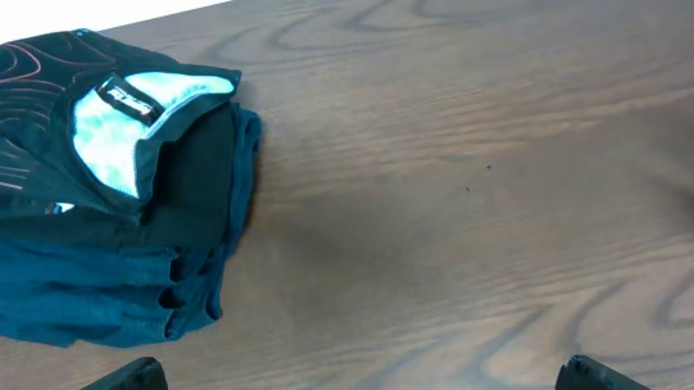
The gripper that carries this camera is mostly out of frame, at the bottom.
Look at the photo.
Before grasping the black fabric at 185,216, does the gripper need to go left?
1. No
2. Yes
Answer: 2
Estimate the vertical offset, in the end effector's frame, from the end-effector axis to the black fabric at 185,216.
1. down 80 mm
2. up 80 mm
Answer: 1
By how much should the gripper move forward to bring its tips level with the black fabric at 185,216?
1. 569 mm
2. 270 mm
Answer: 2
